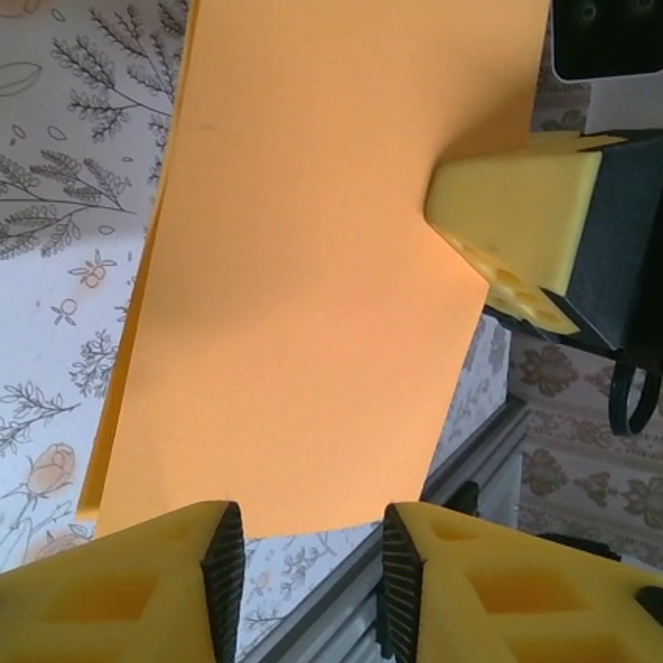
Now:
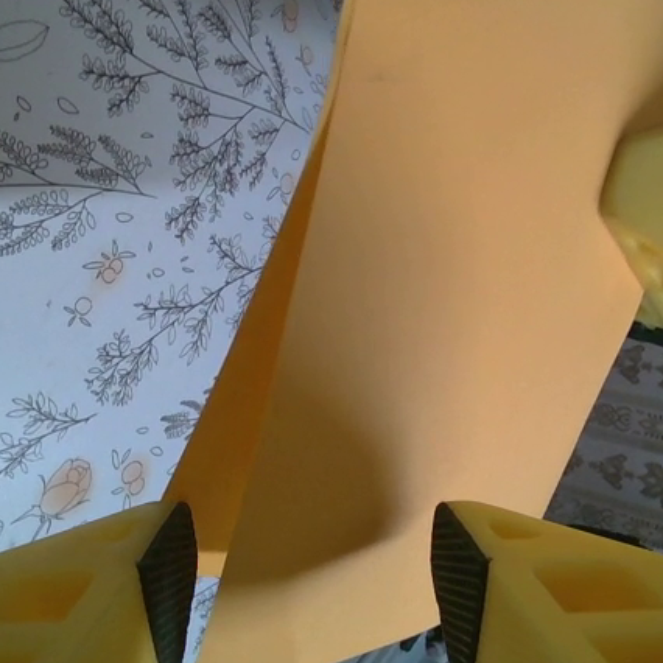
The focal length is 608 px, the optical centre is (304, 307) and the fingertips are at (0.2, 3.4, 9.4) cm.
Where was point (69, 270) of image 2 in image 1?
[56, 274]
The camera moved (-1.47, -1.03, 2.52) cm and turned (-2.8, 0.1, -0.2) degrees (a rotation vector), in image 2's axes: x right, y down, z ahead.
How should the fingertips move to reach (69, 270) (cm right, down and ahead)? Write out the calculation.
Match in image 1: (56, 274)
Lens distortion: small
With the camera's turn undone = (56, 274) rotated by (2.8, -0.1, 0.2) degrees = (54, 243)
Shift in y = 243 - 270 = -27 px
Pixels from centre = 243 - 307 = -64 px
Depth = (focal length * move down - pixels from centre * move ahead) / shift = (608 * (-1.03) - (-64) * 2.52) / (-27) = (-626.24 - (-161.28)) / (-27) = -464.96 / (-27) = 17.2 cm
Right of the camera = (x - centre x) * depth / focal length = (69 - 304) * 17.2 / 608 = -6.6 cm
Down from the camera = (y - centre y) * depth / focal length = (270 - 307) * 17.2 / 608 = -1.0 cm
Offset = (right, down, depth) - fingertips = (-6.6, -1.0, 17.2) - (0.2, 3.4, 9.4) = (-6.8, -4.4, 7.8) cm
Would closing now pinch that exact spot? no
